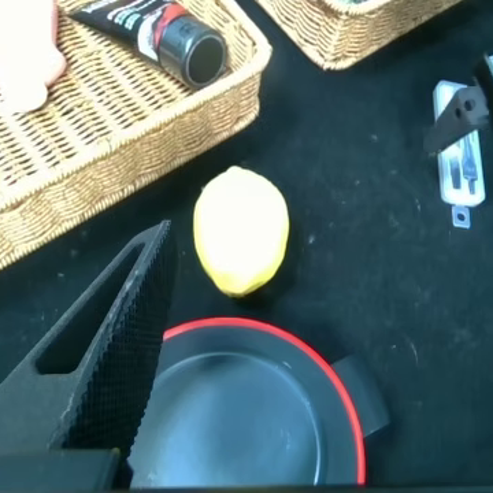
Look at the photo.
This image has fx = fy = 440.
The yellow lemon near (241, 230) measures 6.7 cm across.
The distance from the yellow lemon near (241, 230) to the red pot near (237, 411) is 11.7 cm.
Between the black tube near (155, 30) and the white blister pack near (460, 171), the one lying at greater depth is the white blister pack.
